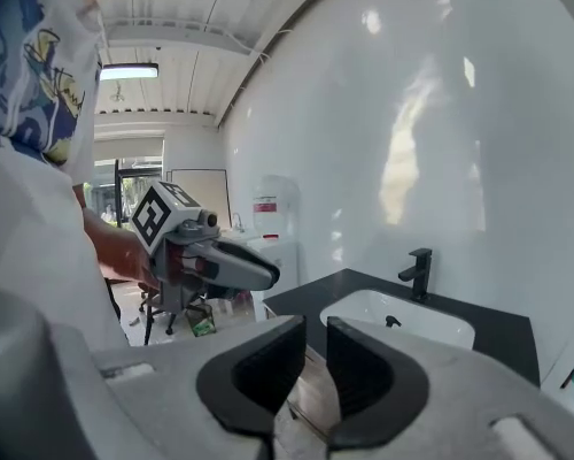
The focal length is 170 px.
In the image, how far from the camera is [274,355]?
0.075 m

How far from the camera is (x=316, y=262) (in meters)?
1.023

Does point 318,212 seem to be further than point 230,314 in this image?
No

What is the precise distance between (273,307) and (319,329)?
17.7 cm

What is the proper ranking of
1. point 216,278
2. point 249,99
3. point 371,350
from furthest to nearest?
point 249,99
point 216,278
point 371,350

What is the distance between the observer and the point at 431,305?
42.0cm

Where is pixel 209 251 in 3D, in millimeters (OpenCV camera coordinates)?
(-88, 24, 192)

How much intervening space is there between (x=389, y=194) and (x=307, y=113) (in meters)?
0.742

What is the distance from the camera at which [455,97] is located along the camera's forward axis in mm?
319

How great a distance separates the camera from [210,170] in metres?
2.655

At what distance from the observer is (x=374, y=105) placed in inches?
22.85

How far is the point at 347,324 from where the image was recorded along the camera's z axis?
0.086m

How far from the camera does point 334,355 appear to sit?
0.087 meters

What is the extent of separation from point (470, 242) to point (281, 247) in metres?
0.966

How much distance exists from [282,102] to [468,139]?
124.8 cm

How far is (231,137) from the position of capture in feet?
7.681

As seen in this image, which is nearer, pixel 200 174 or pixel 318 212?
pixel 318 212

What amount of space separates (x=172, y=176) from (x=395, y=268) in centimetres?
302.9

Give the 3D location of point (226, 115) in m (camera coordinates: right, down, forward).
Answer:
(-1.034, -1.838, 2.518)

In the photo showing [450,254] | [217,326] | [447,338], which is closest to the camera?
[447,338]

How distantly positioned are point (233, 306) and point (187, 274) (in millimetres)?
1720

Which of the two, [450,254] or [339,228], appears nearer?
[450,254]

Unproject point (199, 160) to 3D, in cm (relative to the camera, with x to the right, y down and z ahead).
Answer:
(-147.0, -112.5, 267.2)
